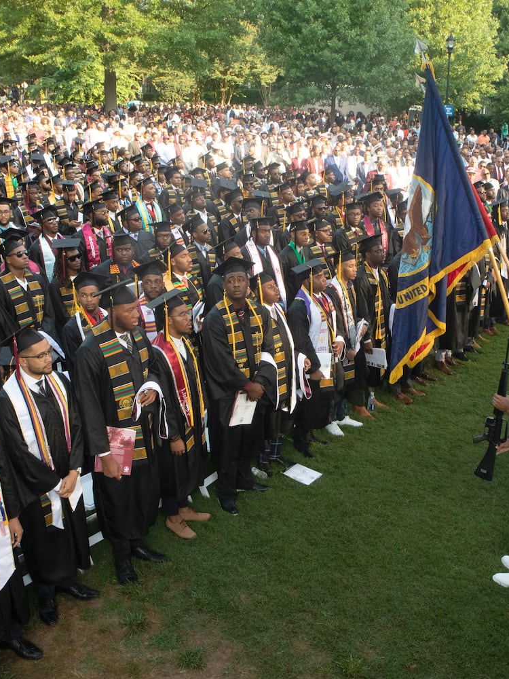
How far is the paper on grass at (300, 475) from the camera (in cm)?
635.2
